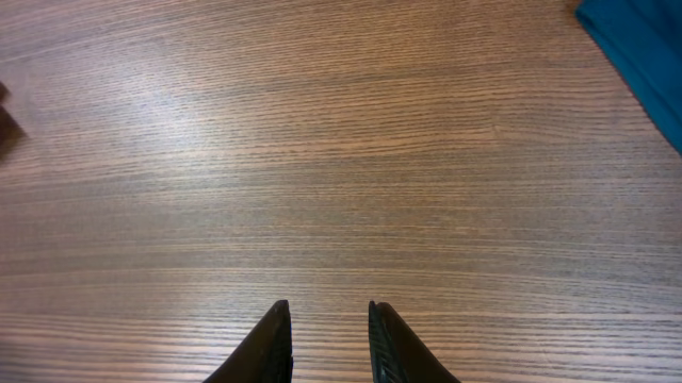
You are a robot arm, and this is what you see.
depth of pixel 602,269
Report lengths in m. Looks like 0.232 metres.
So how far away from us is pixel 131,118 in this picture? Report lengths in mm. Approximately 272 millimetres.
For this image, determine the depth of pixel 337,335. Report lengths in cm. 26.9 centimetres, roughly.
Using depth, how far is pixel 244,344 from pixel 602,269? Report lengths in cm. 25.9 centimetres
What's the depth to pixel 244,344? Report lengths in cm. 6.7 centimetres from the camera.
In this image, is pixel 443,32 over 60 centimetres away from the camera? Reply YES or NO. NO
